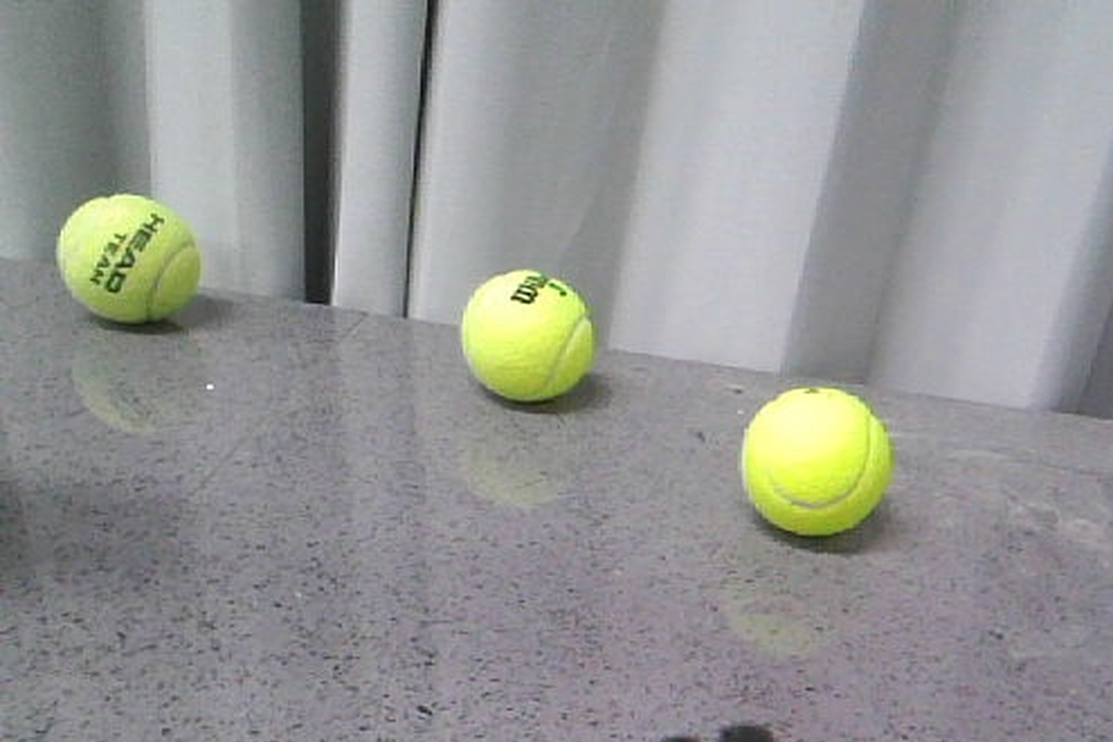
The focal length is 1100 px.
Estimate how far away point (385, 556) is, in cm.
43.6
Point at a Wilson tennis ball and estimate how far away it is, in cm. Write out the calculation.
Pixel: (127, 252)
Edge pixels: (129, 194), (129, 322)
Apparent size = 322 - 194 = 128 px
Physical size ≈ 6.6 cm
Depth = focal length · physical size / apparent size = 1100 · 6.6 / 128 = 56.7 cm
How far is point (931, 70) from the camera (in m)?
0.62
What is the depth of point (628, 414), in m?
0.59
